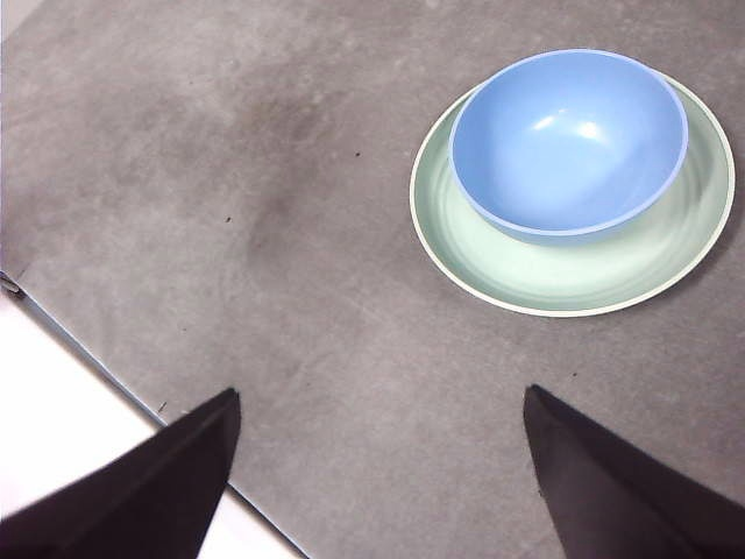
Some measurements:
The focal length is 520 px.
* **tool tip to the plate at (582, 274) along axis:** 212 mm.
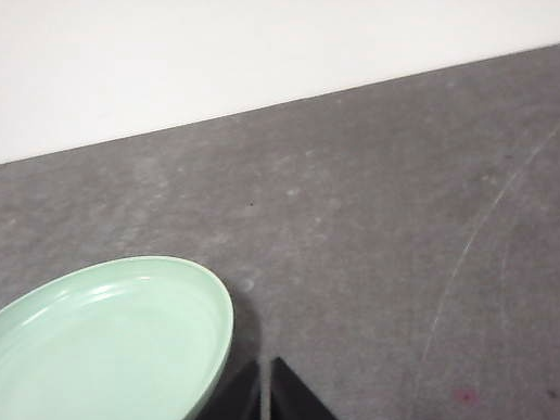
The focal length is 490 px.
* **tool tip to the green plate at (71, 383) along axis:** 157 mm.
